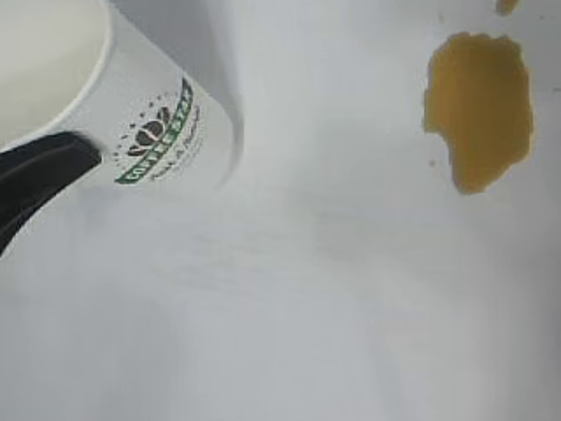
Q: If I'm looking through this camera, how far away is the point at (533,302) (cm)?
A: Approximately 34.0 centimeters
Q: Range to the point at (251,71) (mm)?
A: Approximately 446 millimeters
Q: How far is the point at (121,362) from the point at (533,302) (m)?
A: Approximately 0.257 meters
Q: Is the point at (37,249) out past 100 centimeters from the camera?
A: No
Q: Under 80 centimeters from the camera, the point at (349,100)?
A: Yes
